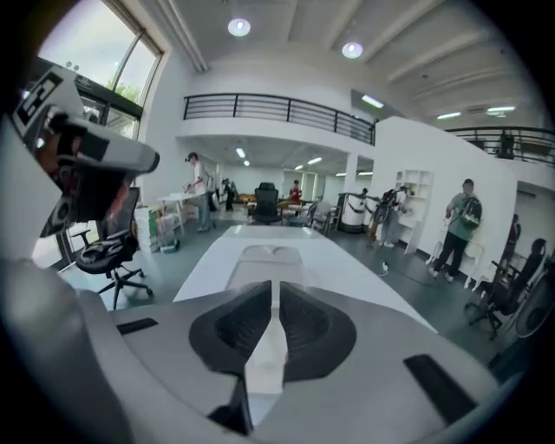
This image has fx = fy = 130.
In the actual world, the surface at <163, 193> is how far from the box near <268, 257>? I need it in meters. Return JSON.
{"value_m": 4.00}

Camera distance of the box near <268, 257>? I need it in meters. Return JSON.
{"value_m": 0.43}

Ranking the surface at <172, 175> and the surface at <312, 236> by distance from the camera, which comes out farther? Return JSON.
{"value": "surface at <172, 175>"}

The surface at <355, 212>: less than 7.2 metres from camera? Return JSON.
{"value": true}

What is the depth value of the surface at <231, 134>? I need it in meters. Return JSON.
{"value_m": 3.18}

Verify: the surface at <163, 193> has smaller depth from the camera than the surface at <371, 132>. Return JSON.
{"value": true}

